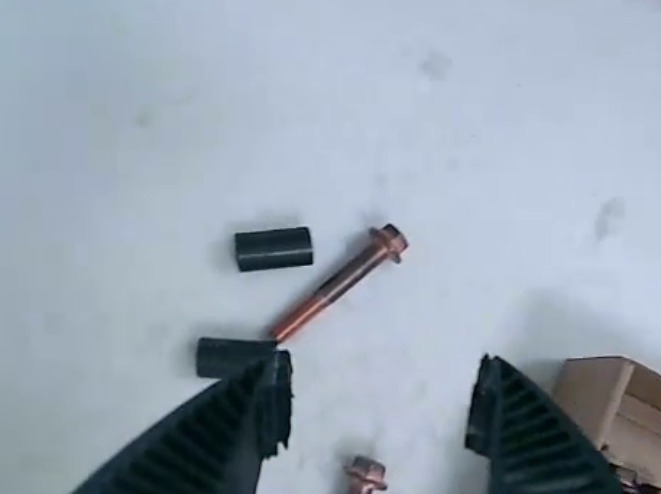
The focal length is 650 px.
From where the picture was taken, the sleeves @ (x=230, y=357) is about 26.9 centimeters away.
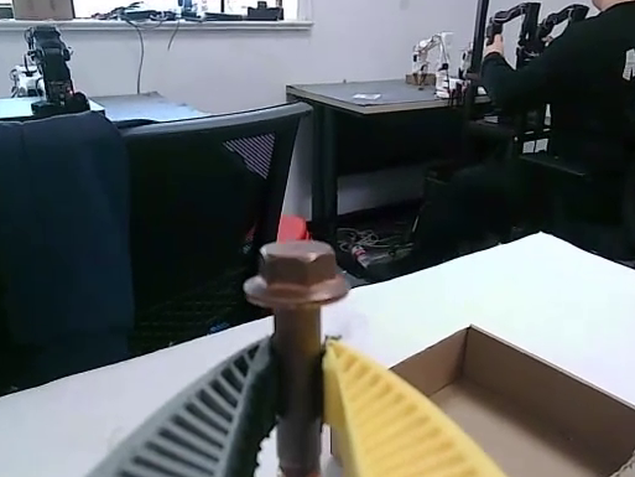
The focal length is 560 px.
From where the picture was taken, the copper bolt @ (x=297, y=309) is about 12.1 centimeters away.
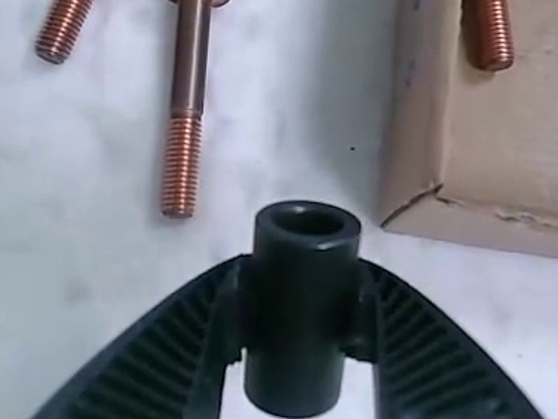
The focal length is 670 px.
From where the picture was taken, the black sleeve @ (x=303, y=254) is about 11.6 centimeters away.
